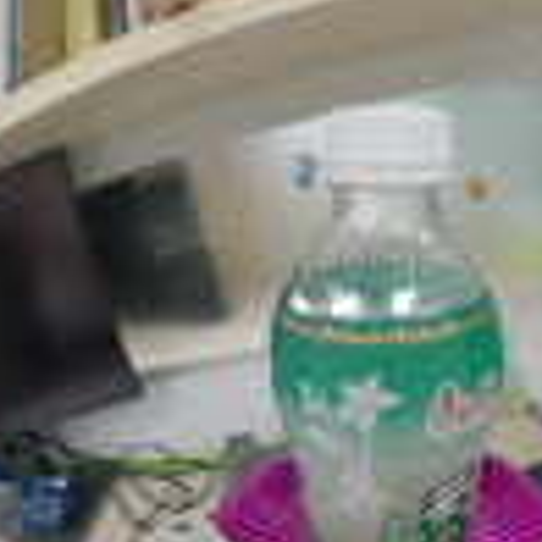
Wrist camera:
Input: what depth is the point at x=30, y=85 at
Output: about 318 mm
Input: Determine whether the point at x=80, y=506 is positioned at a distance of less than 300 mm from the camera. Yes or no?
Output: no
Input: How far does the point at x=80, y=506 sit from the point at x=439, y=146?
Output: about 711 mm
